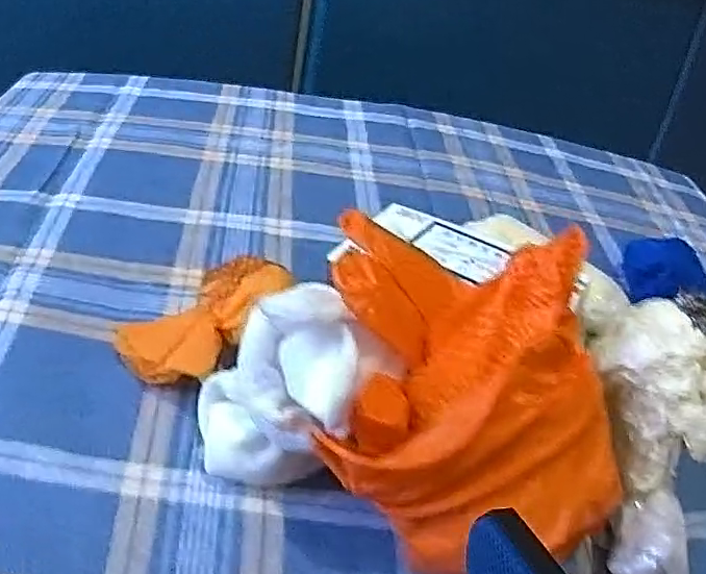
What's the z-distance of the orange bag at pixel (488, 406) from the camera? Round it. 15 cm.
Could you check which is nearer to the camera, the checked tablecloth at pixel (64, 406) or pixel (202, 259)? The checked tablecloth at pixel (64, 406).
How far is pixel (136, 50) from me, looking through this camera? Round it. 56 cm.
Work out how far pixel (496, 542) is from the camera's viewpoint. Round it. 10 cm.
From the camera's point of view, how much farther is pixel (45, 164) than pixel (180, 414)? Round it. 11 cm.
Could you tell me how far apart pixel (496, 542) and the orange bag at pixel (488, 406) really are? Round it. 5 cm.
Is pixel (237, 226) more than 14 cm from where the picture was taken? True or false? True.
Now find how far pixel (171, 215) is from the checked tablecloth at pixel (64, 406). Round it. 13 cm.
